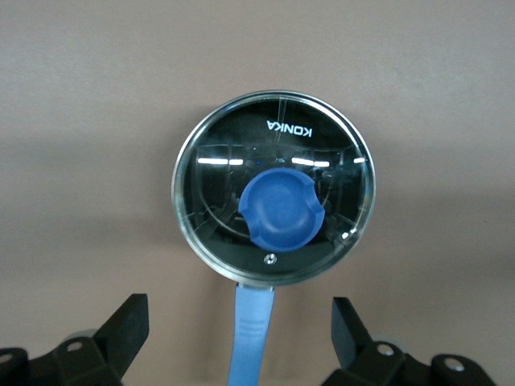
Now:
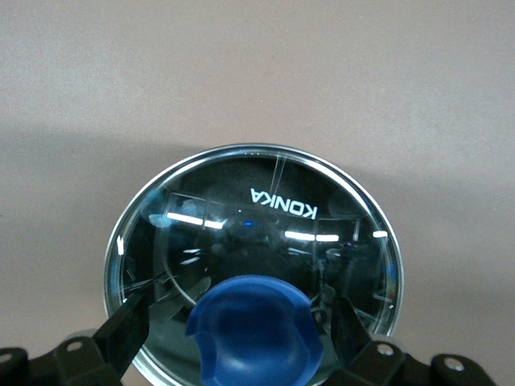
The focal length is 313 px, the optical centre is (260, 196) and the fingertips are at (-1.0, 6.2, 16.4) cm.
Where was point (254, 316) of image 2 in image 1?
[280, 195]
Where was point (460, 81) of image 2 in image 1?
[412, 32]
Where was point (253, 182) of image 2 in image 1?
[264, 121]
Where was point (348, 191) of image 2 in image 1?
[333, 119]
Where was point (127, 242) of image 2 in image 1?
[182, 183]
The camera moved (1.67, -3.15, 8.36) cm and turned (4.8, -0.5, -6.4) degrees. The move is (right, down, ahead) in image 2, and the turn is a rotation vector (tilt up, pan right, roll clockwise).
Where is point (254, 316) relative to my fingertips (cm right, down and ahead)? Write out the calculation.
Same point in image 1: (280, 195)
Lens distortion: small
With the camera's turn undone = (280, 195) rotated by (-4.8, 0.5, 6.4) degrees = (281, 224)
Shift in y = 224 - 316 = -92 px
Pixels from centre = 224 - 196 = 28 px
Depth = (focal length * move down - pixels from centre * move ahead) / shift = (313 * (-3.15) - 28 * 8.36) / (-92) = (-985.95 - 234.08) / (-92) = -1220.03 / (-92) = 13.3 cm
Right of the camera = (x - centre x) * depth / focal length = (254 - 260) * 13.3 / 313 = -0.3 cm
Down from the camera = (y - centre y) * depth / focal length = (316 - 196) * 13.3 / 313 = 5.1 cm
From the fingertips = (right, down, depth) - fingertips = (-0.3, 5.1, 13.3) - (-1.0, 6.2, 16.4) = (0.7, -1.1, -3.1) cm
Would closing now pinch that exact spot? maybe
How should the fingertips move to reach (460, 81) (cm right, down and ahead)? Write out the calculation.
Same point in image 1: (412, 32)
Lens distortion: small
With the camera's turn undone = (412, 32) rotated by (-4.8, 0.5, 6.4) degrees = (425, 81)
Shift in x = 425 - 460 = -35 px
Pixels from centre = 425 - 260 = 165 px
Depth = (focal length * move right - pixels from centre * move ahead) / shift = (313 * 1.67 - 165 * 8.36) / (-35) = (522.71 - 1379.4) / (-35) = -856.69 / (-35) = 24.5 cm
Right of the camera ~ 15.9 cm
Down from the camera ~ -9.1 cm
From the fingertips = (right, down, depth) - fingertips = (15.9, -9.1, 24.5) - (-1.0, 6.2, 16.4) = (16.9, -15.3, 8.1) cm
Would closing now pinch that exact spot? no
